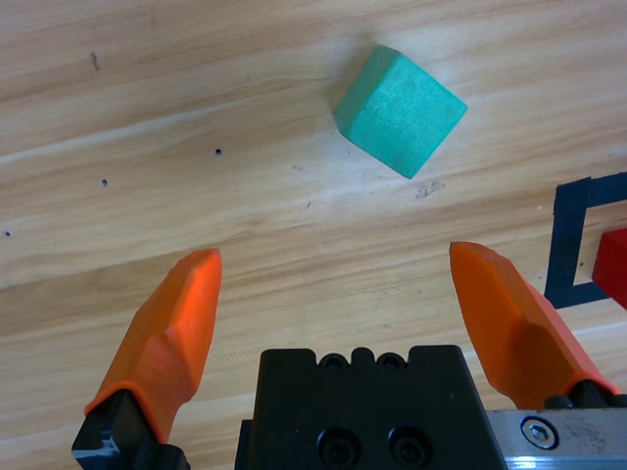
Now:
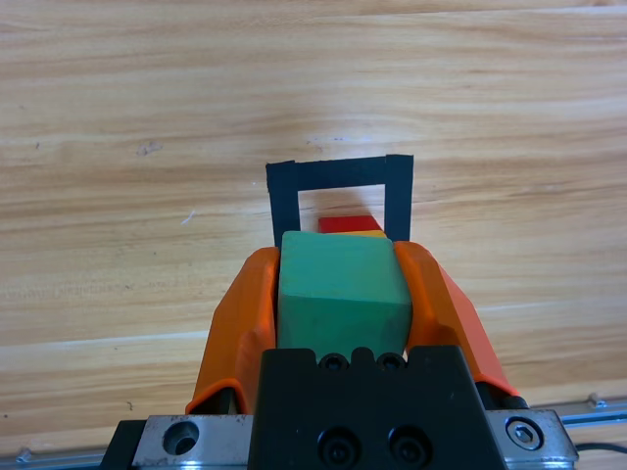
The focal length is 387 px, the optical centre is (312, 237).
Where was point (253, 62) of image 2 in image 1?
[567, 74]
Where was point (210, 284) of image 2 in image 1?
hidden
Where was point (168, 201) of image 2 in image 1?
[442, 239]
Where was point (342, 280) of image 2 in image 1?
out of view
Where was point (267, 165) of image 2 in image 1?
[559, 187]
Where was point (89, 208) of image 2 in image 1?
[357, 258]
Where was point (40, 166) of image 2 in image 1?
[310, 225]
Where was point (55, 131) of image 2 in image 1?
[329, 187]
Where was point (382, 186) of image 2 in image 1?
out of view
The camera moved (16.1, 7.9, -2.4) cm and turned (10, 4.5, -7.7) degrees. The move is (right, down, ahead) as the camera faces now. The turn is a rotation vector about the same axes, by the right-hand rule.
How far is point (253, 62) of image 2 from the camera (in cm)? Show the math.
In image 1: (567, 74)
Lens distortion: small
Without the rotation = (567, 74) rotated by (-10, -4.5, 7.7) degrees = (528, 184)
Disparity in x = 528 - 253 = 275 px
Pixels from centre = 528 - 312 = 216 px
Depth = (focal length * move right - pixels from centre * move ahead) / disparity = (387 * 16.1 - 216 * (-2.4)) / 275 = (6230.7 - (-518.4)) / 275 = 6749.1 / 275 = 24.5 cm
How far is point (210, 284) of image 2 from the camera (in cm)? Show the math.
In image 1: hidden, so can't triangulate
Estimated depth ≈ 29.5 cm
